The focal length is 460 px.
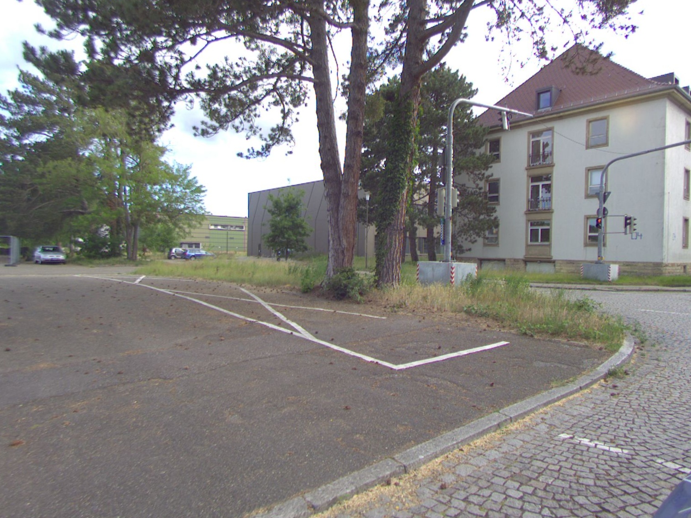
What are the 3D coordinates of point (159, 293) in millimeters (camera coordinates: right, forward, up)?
(-4751, 11512, -842)

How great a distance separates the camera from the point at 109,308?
29.5 feet

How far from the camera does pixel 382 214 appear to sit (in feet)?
41.5

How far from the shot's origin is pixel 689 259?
34.2m

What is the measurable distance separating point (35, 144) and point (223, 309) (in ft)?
143

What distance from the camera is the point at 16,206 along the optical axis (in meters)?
35.8

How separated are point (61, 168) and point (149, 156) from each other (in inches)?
247

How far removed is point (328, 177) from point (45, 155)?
34601 millimetres

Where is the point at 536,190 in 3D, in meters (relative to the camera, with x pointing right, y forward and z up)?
(16.09, 39.00, 5.61)

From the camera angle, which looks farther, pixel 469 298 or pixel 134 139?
pixel 469 298

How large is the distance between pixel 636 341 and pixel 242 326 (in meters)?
6.47

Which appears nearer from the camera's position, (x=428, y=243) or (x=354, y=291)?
(x=354, y=291)

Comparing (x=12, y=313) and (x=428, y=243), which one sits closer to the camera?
(x=12, y=313)

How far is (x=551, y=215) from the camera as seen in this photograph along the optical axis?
36.2m

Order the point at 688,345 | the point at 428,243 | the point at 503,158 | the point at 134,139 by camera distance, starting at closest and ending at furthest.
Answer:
the point at 688,345
the point at 134,139
the point at 428,243
the point at 503,158

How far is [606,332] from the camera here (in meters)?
7.55

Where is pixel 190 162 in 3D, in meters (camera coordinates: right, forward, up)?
(-12.65, 36.70, 7.60)

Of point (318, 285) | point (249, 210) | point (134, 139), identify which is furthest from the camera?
point (249, 210)

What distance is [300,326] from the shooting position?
7926 mm

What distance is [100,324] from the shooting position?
24.1 feet

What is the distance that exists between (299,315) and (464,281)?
583 cm

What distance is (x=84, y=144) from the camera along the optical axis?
3441 centimetres

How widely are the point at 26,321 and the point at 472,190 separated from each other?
35.8 metres
